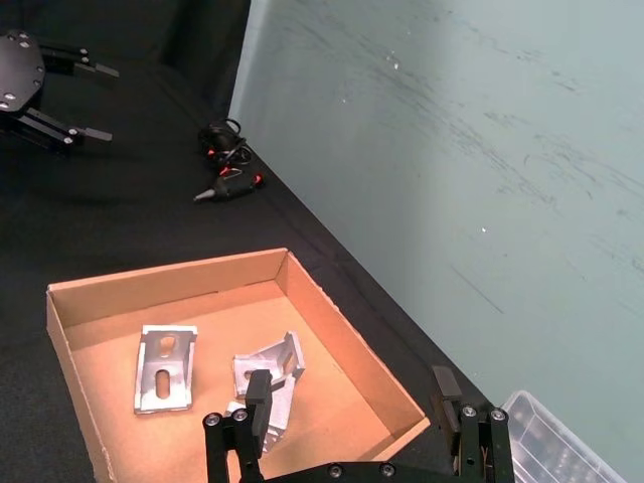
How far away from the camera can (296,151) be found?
965 millimetres

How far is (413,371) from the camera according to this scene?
38.8cm

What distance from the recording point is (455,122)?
666 millimetres

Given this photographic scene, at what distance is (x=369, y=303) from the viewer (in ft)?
1.451

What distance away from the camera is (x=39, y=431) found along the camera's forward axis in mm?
225

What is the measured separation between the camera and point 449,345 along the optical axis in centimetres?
72.3

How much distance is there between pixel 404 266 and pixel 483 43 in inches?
15.87

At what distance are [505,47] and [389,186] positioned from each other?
0.298 metres

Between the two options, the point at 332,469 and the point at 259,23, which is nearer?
the point at 332,469

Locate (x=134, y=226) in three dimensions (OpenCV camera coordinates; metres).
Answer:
(-0.182, -0.015, 0.385)

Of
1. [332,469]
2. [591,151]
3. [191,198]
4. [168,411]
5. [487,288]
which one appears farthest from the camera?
[487,288]

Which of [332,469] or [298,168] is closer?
[332,469]

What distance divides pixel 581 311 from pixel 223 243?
19.88 inches

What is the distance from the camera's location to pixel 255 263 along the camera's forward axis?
0.369 meters

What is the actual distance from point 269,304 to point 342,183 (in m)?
0.533

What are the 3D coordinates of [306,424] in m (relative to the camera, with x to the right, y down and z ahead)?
(-0.011, 0.138, 0.298)

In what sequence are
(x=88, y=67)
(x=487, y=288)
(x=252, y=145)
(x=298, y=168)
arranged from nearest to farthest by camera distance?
(x=88, y=67)
(x=487, y=288)
(x=298, y=168)
(x=252, y=145)

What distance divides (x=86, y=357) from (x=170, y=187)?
9.34 inches

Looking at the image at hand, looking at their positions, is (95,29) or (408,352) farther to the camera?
(95,29)

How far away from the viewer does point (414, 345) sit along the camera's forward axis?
41.8 centimetres

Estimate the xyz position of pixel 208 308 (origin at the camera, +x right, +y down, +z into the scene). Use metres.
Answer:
(-0.097, 0.057, 0.343)

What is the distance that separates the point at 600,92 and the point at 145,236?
586 mm

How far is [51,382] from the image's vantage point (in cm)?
24.7
